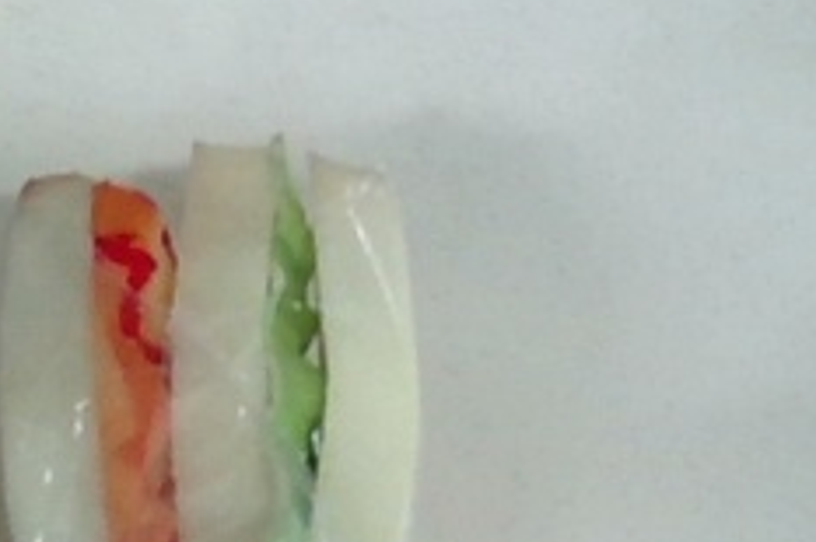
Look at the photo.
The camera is 0.227 metres above the table.
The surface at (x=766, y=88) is 0.000 metres above the table.
